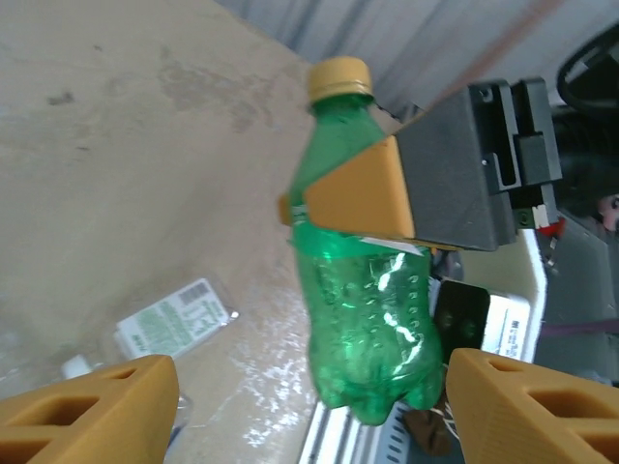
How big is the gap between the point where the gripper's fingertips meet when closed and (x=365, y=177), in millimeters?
72

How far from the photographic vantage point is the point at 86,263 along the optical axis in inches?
15.42

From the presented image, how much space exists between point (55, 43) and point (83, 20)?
2.28 inches

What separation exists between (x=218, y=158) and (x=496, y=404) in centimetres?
48.3

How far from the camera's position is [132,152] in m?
0.462

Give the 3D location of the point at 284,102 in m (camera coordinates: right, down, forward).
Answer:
(-0.033, -0.202, 0.601)

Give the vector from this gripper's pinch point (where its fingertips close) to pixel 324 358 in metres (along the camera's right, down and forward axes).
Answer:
(0.008, 0.024, 0.076)

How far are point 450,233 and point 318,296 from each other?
0.211 feet

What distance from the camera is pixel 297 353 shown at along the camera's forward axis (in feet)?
1.457

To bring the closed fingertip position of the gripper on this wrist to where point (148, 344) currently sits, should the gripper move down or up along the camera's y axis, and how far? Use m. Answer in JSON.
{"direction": "down", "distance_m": 0.072}

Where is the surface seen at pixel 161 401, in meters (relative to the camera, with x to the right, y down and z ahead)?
(-0.033, 0.039, 0.085)

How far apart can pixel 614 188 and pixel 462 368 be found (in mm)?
164

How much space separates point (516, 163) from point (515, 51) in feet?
1.928

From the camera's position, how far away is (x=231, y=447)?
14.85 inches

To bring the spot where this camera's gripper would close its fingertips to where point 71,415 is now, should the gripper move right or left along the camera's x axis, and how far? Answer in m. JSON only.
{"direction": "left", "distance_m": 0.047}

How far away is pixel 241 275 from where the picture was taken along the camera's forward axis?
1.494 ft

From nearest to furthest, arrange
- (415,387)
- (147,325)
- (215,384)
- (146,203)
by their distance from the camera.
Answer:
(415,387) < (147,325) < (215,384) < (146,203)

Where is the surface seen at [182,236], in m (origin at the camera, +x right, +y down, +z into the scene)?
(-0.146, 0.008, 0.445)

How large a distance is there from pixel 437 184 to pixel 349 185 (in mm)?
32

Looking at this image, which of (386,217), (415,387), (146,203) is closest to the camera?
(386,217)

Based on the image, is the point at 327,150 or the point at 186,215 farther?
the point at 186,215

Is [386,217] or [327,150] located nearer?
[386,217]

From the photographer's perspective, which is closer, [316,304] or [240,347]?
[316,304]

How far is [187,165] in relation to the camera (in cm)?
48.6

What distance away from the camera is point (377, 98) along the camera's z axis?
0.754 m

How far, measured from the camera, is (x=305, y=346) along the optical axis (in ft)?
1.480

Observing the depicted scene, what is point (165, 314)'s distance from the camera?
36.5 cm
